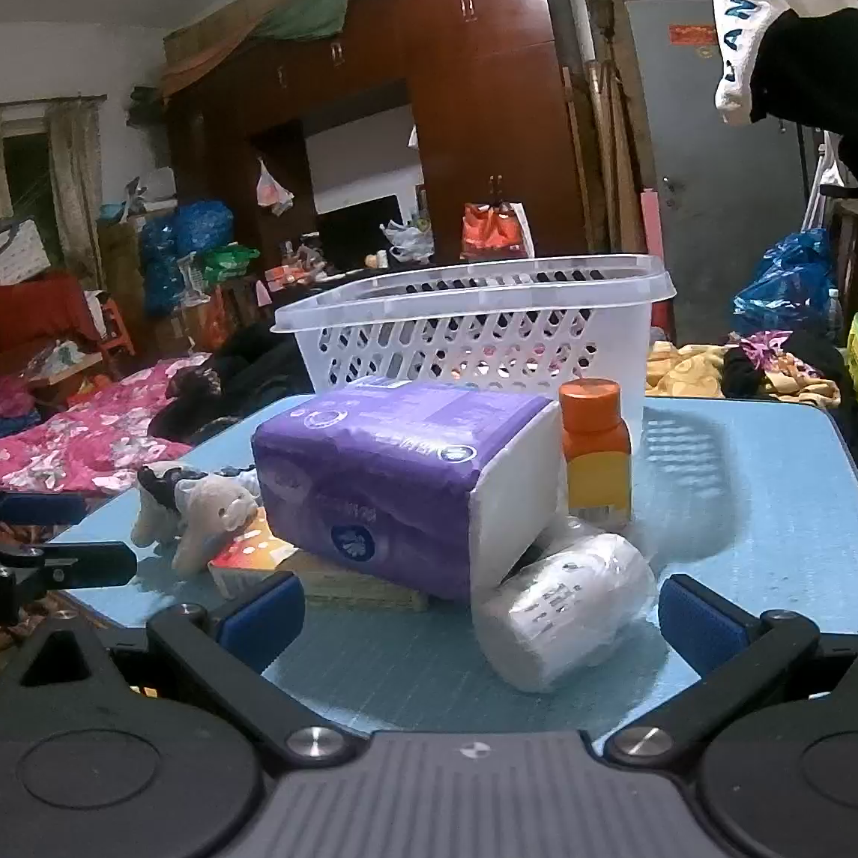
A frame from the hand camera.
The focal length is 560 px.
Along its longest axis, how long is the wrapped paper roll?
Options: 0.12 meters | 0.08 meters
0.08 meters
Depth reading at the purple tissue pack?
Options: 0.44 meters | 0.22 meters
0.22 meters
Give the 3D distance separating the wrapped paper roll located at [566, 612] and the orange-capped bottle located at [596, 455].
Options: 0.32 meters | 0.11 meters | 0.19 meters
0.11 meters
